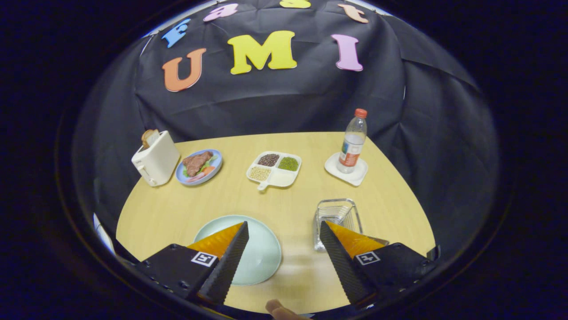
From the lens, the blue plate at column 214, row 171 is about 43 cm away.
The camera is separated from the spot at column 304, row 170 by 47 cm.
Looking through the camera, the white divided dish at column 279, row 178 is about 42 cm away.
